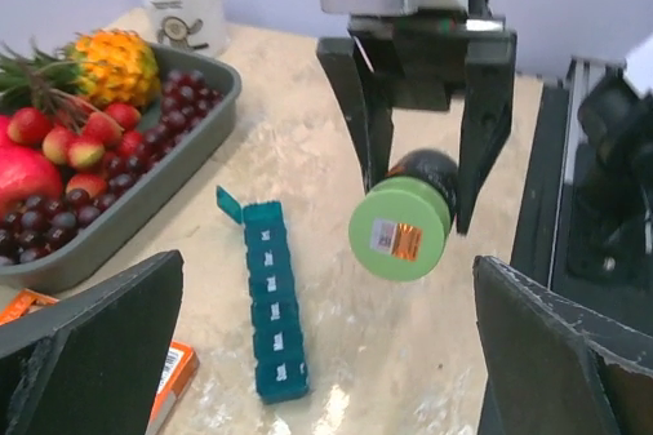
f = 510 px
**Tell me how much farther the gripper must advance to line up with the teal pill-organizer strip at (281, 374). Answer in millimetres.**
Roughly 69 millimetres ahead of the tips.

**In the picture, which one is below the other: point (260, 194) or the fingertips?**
The fingertips appear below point (260, 194) in the picture.

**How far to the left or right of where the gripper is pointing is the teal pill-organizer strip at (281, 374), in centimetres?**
Just about 4.7 centimetres to the left.

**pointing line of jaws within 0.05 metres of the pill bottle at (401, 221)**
no

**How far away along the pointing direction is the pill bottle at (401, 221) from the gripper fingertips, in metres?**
About 0.073 metres.

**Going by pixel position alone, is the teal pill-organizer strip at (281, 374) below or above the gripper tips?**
In the photo, the teal pill-organizer strip at (281, 374) is below the gripper tips.

